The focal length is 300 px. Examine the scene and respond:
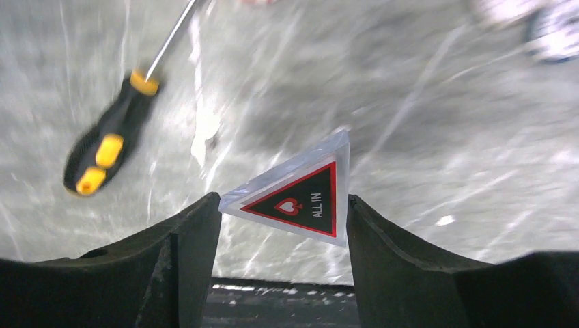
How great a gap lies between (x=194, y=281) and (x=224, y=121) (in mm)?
98

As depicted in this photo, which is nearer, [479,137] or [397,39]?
[397,39]

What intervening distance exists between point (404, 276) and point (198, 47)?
0.15 m

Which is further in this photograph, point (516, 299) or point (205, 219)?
point (205, 219)

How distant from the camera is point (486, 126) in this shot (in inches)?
7.05

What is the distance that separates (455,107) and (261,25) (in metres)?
0.12

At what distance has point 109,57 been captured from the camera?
0.522ft

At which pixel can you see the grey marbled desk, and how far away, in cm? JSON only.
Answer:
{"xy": [444, 137], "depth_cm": 18.2}

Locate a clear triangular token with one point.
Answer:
[300, 199]

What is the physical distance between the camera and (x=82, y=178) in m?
0.17

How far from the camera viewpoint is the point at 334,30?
0.15 m

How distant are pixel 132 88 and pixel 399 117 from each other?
0.487 ft

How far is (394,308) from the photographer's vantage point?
7.5 cm

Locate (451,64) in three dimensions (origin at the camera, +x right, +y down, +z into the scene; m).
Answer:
(0.086, -0.054, 0.162)

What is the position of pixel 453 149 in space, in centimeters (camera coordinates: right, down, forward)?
(10.0, -0.8, 18.6)

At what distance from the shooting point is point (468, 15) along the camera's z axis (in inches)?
5.93

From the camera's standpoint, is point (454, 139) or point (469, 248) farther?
point (469, 248)

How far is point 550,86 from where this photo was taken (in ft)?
0.55

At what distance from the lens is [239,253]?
0.23m
